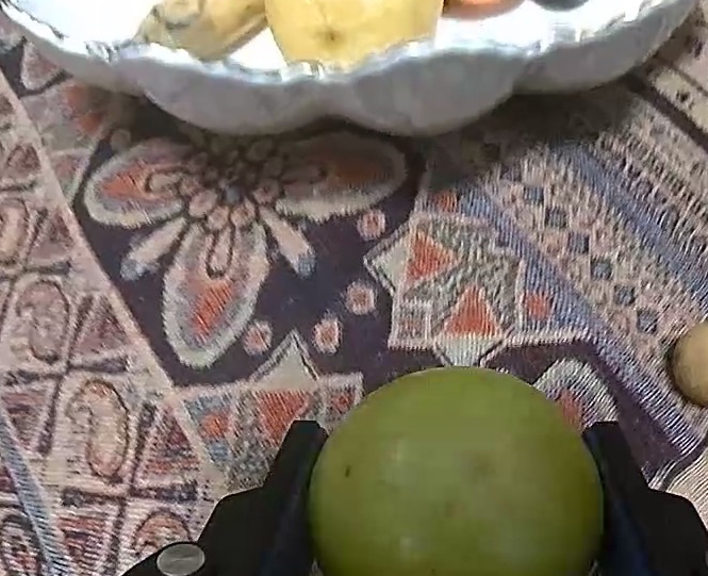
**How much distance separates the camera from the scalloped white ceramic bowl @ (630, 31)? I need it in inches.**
approx. 5.7 in

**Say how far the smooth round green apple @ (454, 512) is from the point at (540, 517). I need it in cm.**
approx. 1.2 cm

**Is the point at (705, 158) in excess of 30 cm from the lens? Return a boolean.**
false

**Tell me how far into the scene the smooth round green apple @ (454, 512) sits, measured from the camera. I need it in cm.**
approx. 8.2 cm

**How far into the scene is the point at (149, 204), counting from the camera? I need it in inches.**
approx. 7.9 in

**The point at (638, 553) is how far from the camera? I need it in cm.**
approx. 7.5 cm

